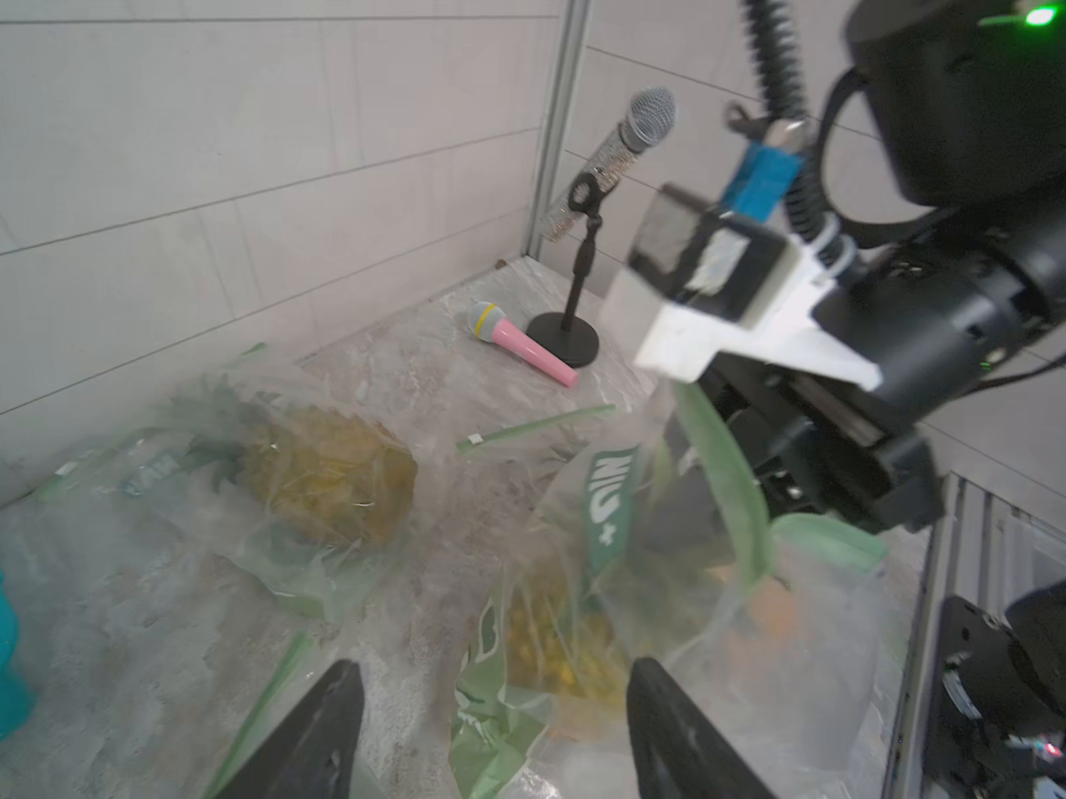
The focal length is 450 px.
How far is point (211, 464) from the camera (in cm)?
43.8
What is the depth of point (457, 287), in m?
0.767
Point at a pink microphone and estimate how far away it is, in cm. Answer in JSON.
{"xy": [492, 328], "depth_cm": 62.1}
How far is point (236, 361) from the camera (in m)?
0.531
